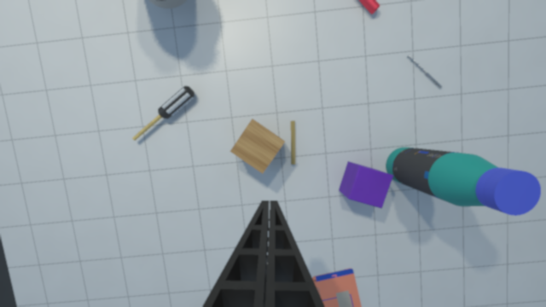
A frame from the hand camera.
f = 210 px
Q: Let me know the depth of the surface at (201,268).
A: The depth is 28 cm.
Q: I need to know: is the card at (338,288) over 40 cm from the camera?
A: no
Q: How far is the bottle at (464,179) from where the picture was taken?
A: About 16 cm.
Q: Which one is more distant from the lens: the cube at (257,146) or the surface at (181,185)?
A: The surface at (181,185) is the more distant one.
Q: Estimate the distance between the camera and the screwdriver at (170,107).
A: 24 cm.
